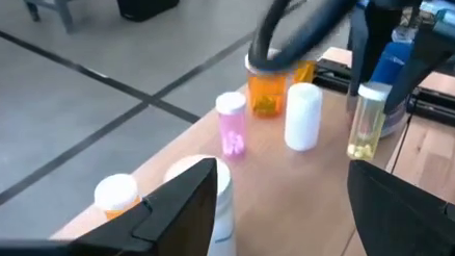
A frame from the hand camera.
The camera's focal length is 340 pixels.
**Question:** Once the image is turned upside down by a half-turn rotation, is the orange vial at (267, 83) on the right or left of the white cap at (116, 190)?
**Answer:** left

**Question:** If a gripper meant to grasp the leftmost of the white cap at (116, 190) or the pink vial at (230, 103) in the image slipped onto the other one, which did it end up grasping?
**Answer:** the pink vial

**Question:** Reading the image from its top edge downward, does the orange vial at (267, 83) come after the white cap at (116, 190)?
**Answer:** no

